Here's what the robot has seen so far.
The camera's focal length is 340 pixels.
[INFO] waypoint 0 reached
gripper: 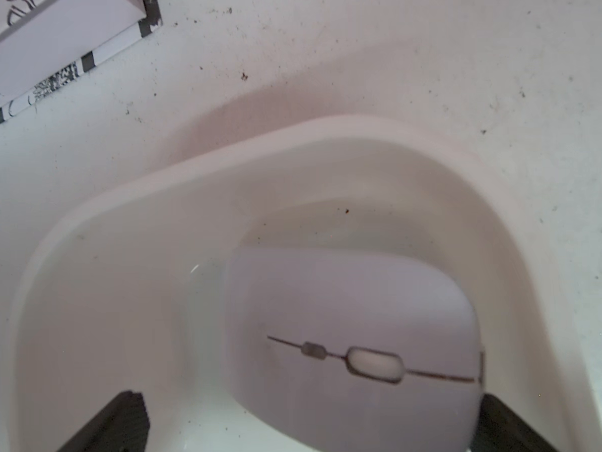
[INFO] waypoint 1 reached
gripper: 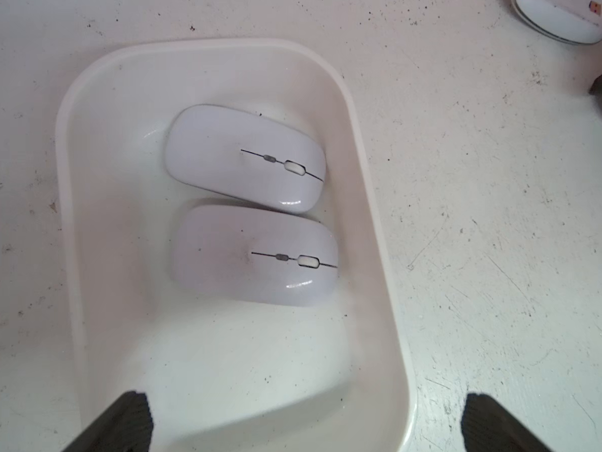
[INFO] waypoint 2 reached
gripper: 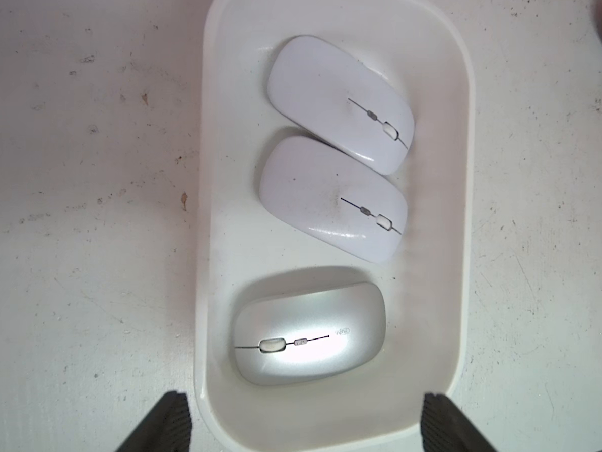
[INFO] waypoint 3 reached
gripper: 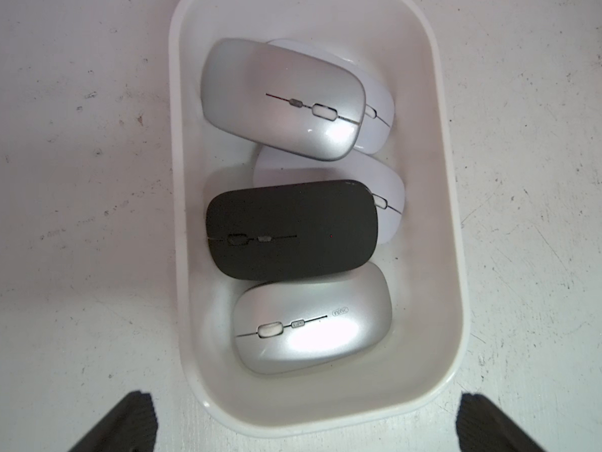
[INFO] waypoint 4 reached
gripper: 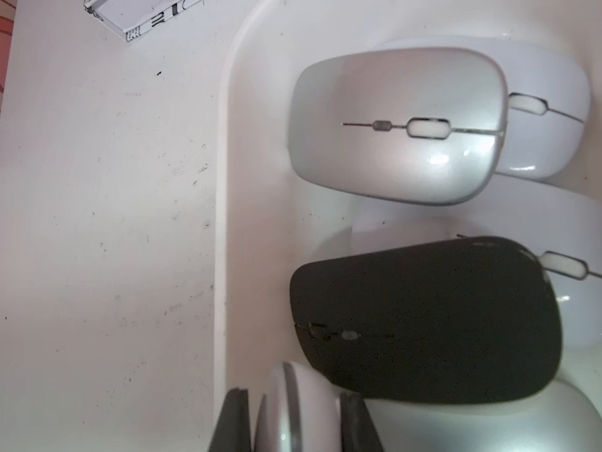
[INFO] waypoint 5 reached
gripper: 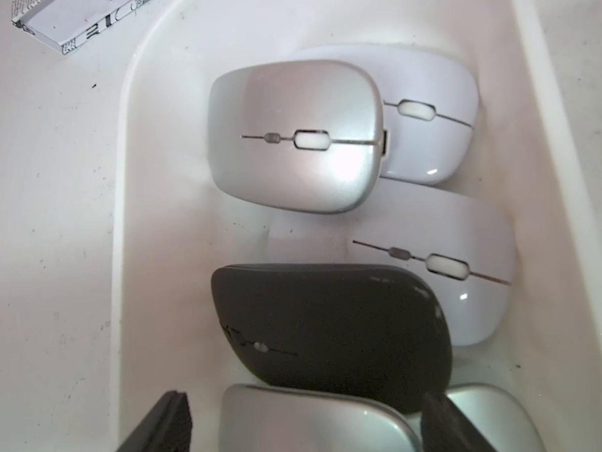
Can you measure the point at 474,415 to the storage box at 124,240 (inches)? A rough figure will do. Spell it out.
six inches
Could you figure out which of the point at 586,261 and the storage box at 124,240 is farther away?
the storage box at 124,240
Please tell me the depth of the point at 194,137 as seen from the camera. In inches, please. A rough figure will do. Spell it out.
seven inches
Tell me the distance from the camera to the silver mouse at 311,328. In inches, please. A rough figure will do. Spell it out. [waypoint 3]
nine inches
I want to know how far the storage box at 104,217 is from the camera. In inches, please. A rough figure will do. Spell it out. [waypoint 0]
four inches
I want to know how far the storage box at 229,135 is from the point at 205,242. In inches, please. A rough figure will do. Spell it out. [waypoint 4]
four inches
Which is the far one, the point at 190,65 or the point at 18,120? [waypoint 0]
the point at 18,120
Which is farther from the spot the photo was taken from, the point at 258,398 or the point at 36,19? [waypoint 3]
the point at 36,19
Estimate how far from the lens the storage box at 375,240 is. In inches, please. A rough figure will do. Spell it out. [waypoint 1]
eight inches
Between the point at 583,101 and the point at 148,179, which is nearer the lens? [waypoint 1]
the point at 148,179
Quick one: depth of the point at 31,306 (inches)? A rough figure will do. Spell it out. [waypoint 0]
five inches
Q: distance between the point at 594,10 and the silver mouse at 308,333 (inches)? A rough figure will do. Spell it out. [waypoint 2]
sixteen inches
